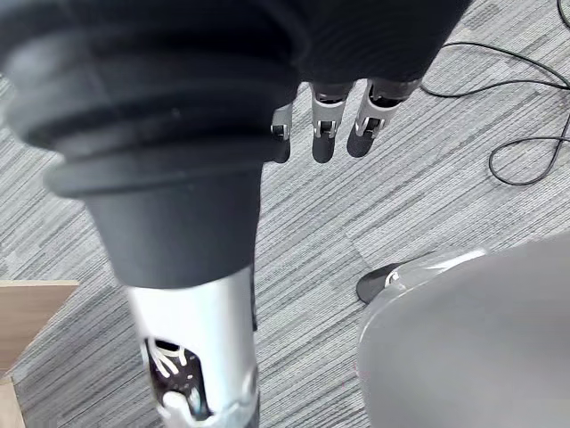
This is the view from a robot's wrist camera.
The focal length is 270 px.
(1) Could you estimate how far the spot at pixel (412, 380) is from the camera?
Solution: approximately 17.1 cm
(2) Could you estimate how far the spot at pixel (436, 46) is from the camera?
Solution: approximately 6.8 cm
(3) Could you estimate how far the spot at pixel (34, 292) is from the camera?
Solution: approximately 66.6 cm
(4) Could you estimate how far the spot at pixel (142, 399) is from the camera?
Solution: approximately 69.7 cm
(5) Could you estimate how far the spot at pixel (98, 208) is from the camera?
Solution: approximately 4.6 cm
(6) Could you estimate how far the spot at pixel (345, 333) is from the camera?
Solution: approximately 59.2 cm
